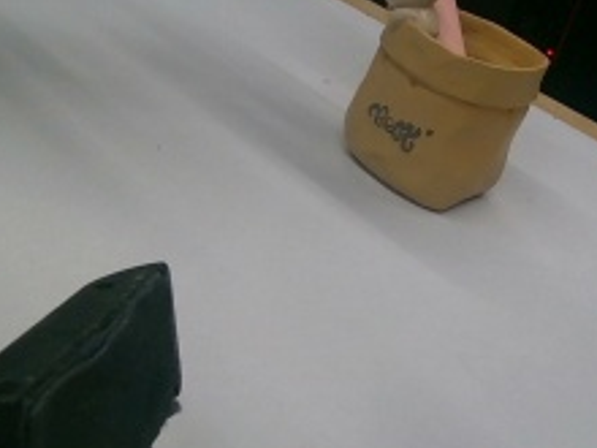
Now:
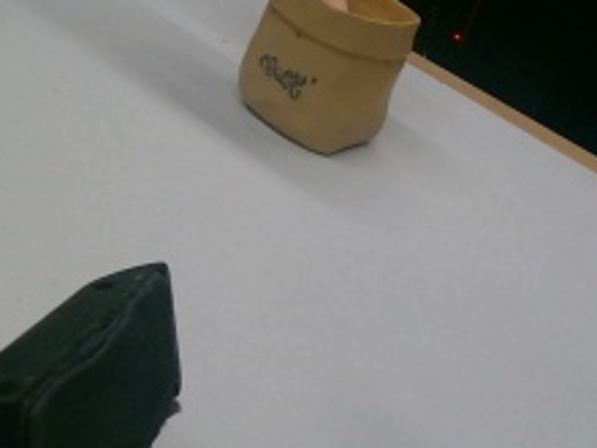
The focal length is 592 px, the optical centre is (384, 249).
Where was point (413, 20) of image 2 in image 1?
[542, 63]
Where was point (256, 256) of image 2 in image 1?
[368, 342]
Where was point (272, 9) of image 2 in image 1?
[384, 54]
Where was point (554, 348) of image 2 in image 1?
out of view
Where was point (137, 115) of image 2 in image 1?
[239, 171]
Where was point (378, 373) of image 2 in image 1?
out of view
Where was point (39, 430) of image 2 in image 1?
on the gripper
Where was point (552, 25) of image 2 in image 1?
out of view
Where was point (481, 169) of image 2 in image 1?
out of view
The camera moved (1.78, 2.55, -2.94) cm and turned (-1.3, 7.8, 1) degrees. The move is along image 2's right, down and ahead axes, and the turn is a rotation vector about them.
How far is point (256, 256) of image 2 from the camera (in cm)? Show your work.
Same point in image 1: (368, 342)
Lens distortion: small
With the camera's turn undone = (368, 342) rotated by (1.3, -7.8, -1) degrees = (288, 330)
Shift in y = 330 - 256 = 74 px
Pixels from centre = 330 - 249 = 81 px
Depth = (focal length * move down - pixels from centre * move ahead) / shift = (592 * 2.55 - 81 * (-2.94)) / 74 = (1509.6 - (-238.14)) / 74 = 1747.74 / 74 = 23.6 cm
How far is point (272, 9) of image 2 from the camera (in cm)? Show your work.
Same point in image 1: (384, 54)
Lens distortion: small
With the camera's turn undone = (384, 54) rotated by (1.3, -7.8, -1) degrees = (299, 38)
Shift in y = 38 - 9 = 29 px
Pixels from centre = 38 - 249 = -211 px
Depth = (focal length * move down - pixels from centre * move ahead) / shift = (592 * 2.55 - (-211) * (-2.94)) / 29 = (1509.6 - 620.34) / 29 = 889.26 / 29 = 30.7 cm
